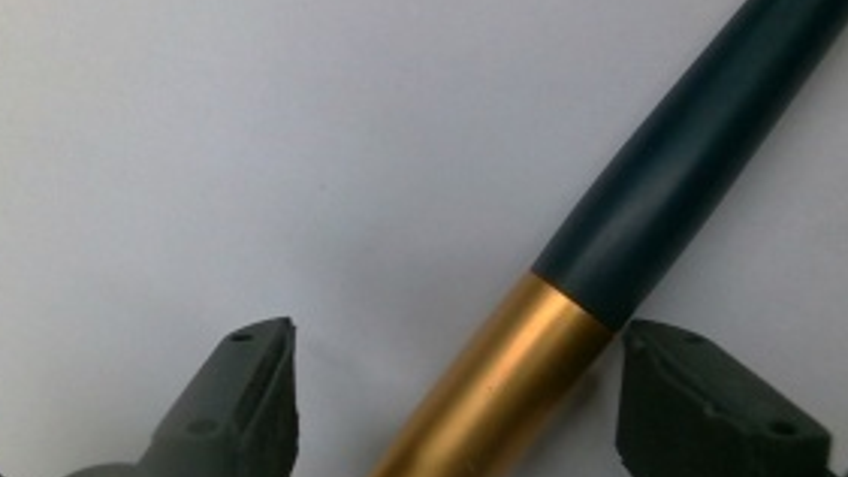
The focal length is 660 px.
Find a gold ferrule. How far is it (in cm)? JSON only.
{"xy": [478, 418], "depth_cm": 10.2}
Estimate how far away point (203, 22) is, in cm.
13.0
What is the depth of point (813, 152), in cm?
10.1
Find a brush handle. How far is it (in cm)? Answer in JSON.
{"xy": [647, 203], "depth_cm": 9.5}
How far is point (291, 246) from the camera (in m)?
0.127
